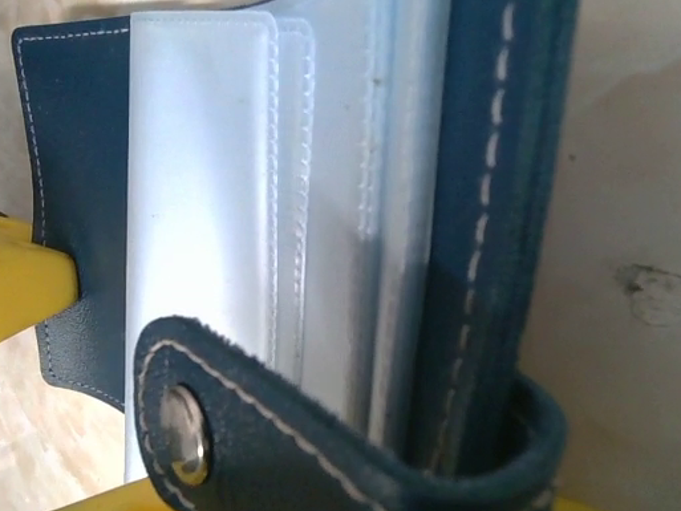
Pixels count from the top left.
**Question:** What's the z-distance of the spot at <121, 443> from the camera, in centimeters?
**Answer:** It's about 15.6 centimeters away.

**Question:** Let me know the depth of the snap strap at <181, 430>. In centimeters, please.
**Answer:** Maybe 5.9 centimeters.

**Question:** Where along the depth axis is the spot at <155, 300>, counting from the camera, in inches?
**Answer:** It's about 4.5 inches away.

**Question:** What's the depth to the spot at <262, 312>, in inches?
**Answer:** That's 3.8 inches.

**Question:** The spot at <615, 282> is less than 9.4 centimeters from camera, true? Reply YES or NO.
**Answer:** YES

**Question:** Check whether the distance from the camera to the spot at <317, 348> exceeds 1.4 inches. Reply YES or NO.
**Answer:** YES

